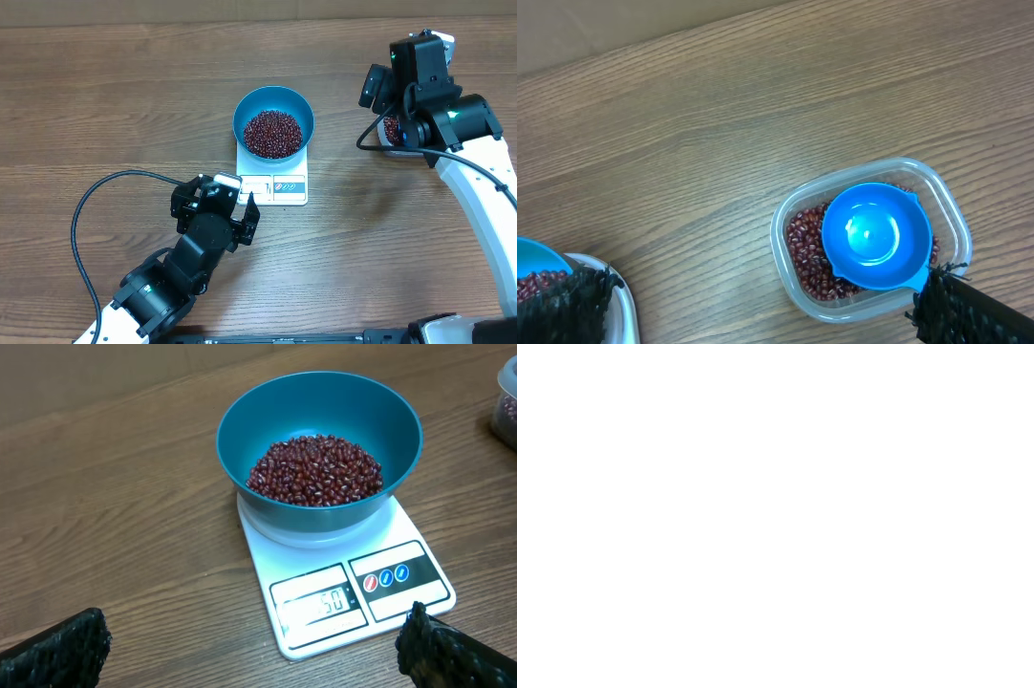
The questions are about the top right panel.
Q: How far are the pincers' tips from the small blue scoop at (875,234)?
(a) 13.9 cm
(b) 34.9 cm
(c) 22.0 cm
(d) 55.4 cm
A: (c) 22.0 cm
